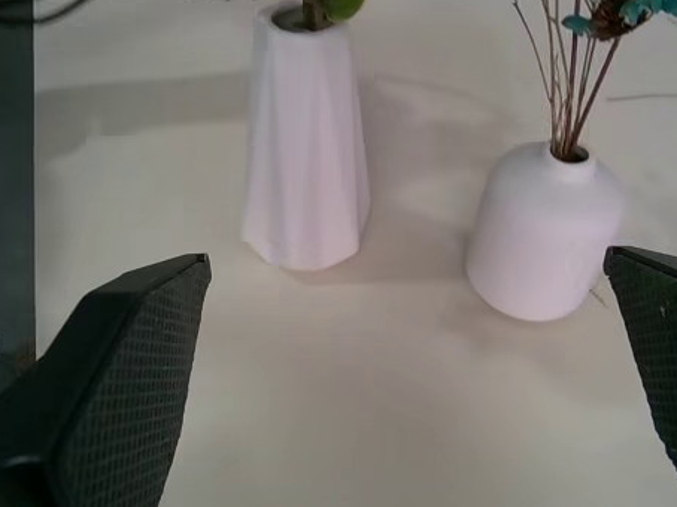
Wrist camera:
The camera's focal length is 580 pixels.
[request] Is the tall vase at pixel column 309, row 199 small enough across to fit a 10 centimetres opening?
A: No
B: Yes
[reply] B
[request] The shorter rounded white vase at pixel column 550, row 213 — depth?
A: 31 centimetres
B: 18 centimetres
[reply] A
